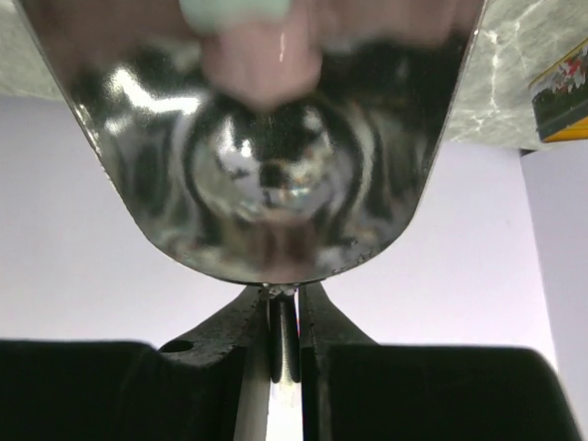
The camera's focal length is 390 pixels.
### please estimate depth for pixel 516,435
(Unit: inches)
1.2 in or so.

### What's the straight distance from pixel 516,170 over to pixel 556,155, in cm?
roughly 6.0 cm

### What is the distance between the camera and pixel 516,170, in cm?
Close to 63.5 cm.

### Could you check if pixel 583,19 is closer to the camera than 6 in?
no

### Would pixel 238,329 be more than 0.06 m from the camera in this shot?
yes

